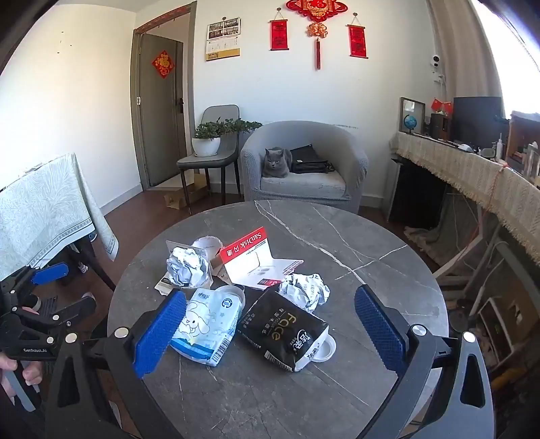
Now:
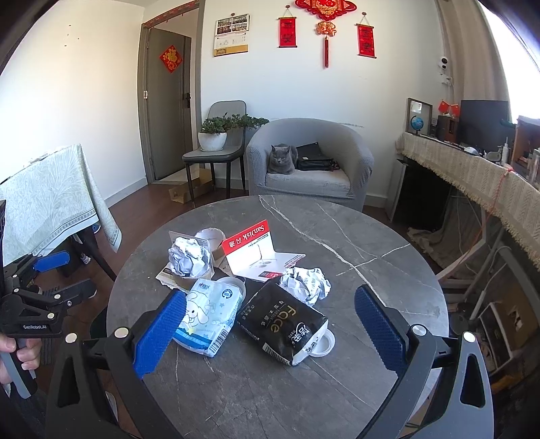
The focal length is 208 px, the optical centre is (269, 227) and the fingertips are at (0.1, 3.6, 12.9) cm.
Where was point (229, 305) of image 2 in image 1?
[229, 314]
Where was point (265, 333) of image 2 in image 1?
[267, 341]
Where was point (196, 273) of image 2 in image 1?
[195, 282]
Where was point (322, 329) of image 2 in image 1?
[323, 335]
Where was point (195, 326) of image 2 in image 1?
[197, 336]
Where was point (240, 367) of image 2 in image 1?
[243, 375]
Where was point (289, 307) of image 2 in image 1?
[289, 314]
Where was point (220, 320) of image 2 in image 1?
[222, 330]
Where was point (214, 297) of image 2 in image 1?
[214, 307]
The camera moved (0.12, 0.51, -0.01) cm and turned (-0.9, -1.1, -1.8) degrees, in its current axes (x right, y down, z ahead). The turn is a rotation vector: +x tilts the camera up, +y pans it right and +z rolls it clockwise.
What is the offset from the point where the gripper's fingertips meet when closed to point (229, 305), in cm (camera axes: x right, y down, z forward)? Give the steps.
In image 1: (229, 314)
Lens distortion: small
With the camera's turn undone = (229, 314) rotated by (0.9, 1.1, 1.8) degrees = (231, 309)
Disparity in y = 309 - 305 = 4 px, too small to triangulate
Depth ≈ 18.7 cm
Right of the camera ≈ -3.8 cm
Down from the camera ≈ 7.5 cm
Offset = (right, down, depth) - fingertips = (-3.8, 7.5, 18.7) - (0.1, 3.6, 12.9) = (-3.9, 3.9, 5.8) cm
If I closed now, would that point be between the fingertips? no
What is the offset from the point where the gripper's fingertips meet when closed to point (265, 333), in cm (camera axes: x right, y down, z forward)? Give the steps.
In image 1: (267, 341)
Lens distortion: too large to triangulate
Depth ≈ 16.9 cm
Right of the camera ≈ -0.3 cm
Down from the camera ≈ 9.5 cm
Offset = (right, down, depth) - fingertips = (-0.3, 9.5, 16.9) - (0.1, 3.6, 12.9) = (-0.4, 5.9, 4.0) cm
If I closed now, would that point be between the fingertips? no
